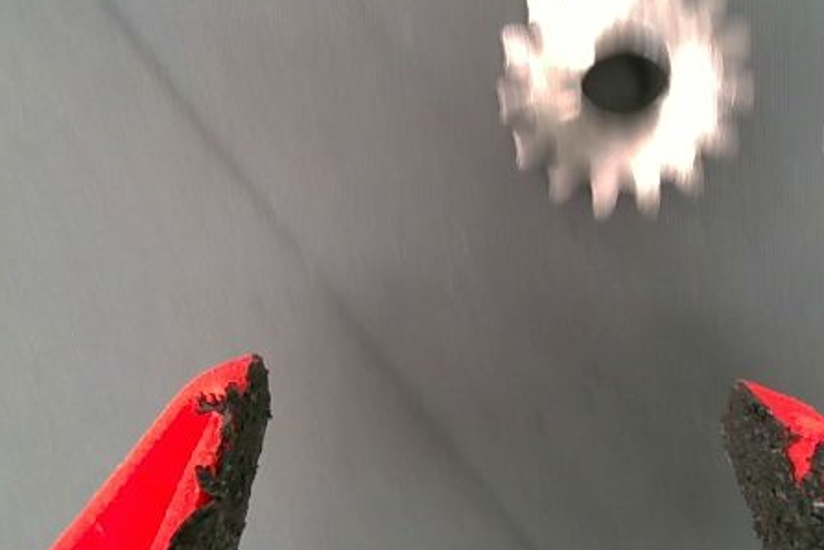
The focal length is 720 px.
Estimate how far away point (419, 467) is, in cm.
15.8
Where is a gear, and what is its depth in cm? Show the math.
Location: (627, 80)
Endpoints: (497, 85), (744, 68)
Size in pixels = √((744 − 497)² + (85 − 68)²) = 248 px
Real size ≈ 4.7 cm
Depth = focal length × real size / size in pixels = 720 × 4.7 / 248 = 13.6 cm
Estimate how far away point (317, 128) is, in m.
0.144
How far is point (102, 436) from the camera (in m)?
0.162
